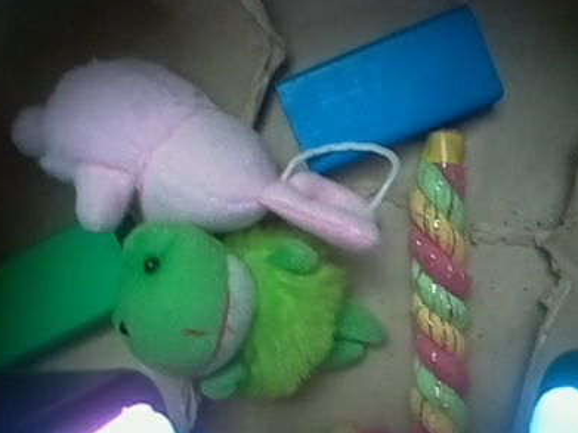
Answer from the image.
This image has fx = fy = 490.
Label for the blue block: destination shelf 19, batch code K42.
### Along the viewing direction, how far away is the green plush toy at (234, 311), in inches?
5.0in

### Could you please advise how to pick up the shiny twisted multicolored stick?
Grip gently around its middle

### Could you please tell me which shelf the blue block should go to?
The blue block should go to shelf 19.

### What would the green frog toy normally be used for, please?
It is normally used for play or as a cute decoration.

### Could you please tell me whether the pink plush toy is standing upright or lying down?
Lying down

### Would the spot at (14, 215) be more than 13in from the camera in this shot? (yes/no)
No

